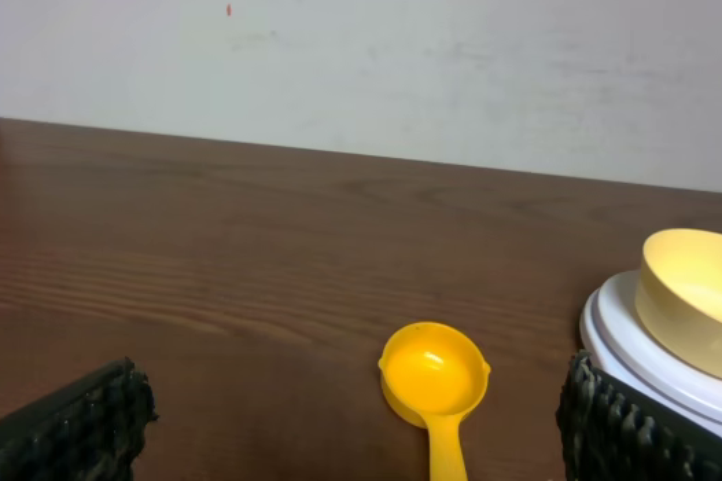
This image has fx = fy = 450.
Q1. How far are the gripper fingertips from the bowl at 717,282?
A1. Approx. 34.5 centimeters.

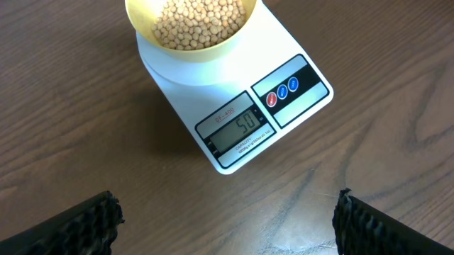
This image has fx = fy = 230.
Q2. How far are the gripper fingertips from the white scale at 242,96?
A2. Approx. 16.3 centimeters.

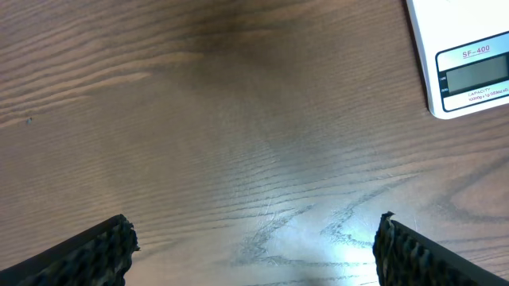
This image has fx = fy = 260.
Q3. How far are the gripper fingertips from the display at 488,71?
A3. Approx. 26.1 centimeters.

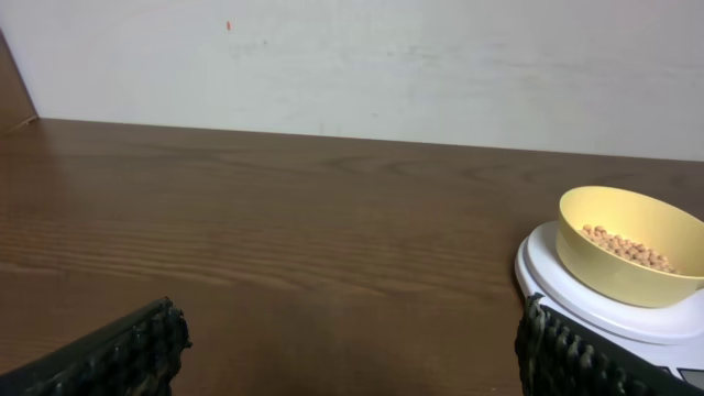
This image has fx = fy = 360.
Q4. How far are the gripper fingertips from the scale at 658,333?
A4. Approx. 28.5 centimeters.

